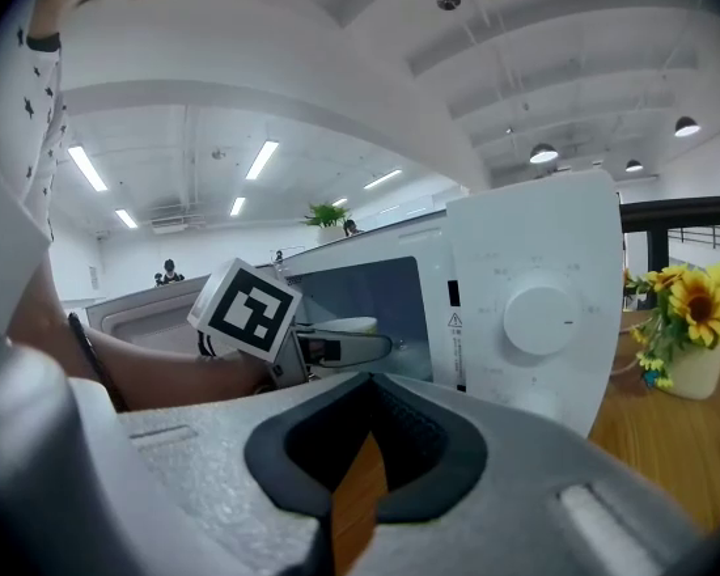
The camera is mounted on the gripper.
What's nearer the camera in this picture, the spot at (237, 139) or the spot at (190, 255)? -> the spot at (237, 139)
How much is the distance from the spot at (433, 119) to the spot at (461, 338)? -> 3.79m
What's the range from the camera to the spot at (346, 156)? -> 4.06m
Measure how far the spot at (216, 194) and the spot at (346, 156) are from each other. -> 3.49m
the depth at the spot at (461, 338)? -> 0.16m
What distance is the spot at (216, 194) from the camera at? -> 4.30m
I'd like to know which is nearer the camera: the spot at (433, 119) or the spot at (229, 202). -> the spot at (433, 119)
